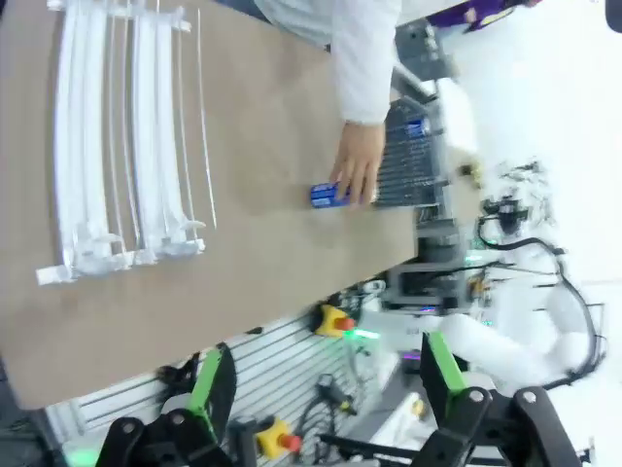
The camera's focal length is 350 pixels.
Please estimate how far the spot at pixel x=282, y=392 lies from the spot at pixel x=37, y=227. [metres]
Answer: 0.698
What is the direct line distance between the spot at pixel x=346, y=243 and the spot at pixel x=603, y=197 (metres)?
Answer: 4.053
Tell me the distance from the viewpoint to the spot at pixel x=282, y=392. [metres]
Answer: 0.843
